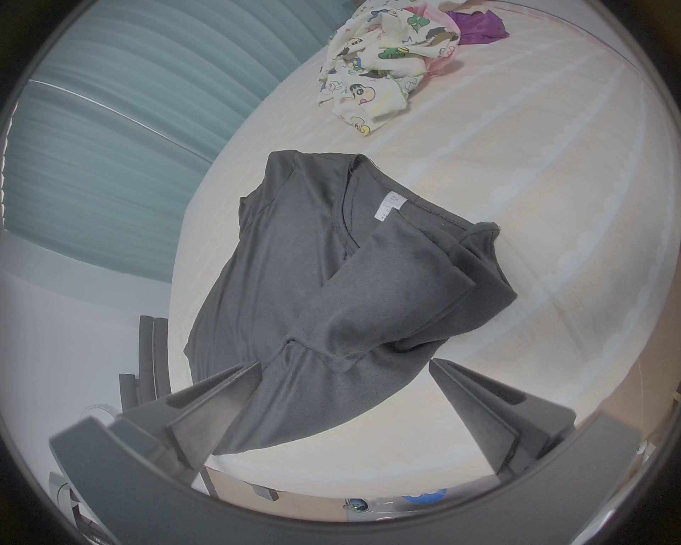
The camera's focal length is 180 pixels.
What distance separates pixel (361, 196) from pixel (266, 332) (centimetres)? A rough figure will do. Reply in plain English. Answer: 20 centimeters or so.
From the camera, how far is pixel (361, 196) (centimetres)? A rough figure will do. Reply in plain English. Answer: Roughly 19 centimeters.
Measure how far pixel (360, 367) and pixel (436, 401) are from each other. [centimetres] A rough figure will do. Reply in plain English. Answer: approx 7 centimeters
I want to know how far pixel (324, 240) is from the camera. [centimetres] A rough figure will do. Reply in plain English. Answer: It's 20 centimeters away.
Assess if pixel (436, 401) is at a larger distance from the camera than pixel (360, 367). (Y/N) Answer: N
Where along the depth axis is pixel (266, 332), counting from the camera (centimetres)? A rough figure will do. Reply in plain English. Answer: 22 centimeters, roughly.
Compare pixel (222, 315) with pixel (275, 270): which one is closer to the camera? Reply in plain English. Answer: That would be pixel (275, 270).
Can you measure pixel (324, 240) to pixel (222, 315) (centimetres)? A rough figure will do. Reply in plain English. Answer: My estimate is 25 centimeters.
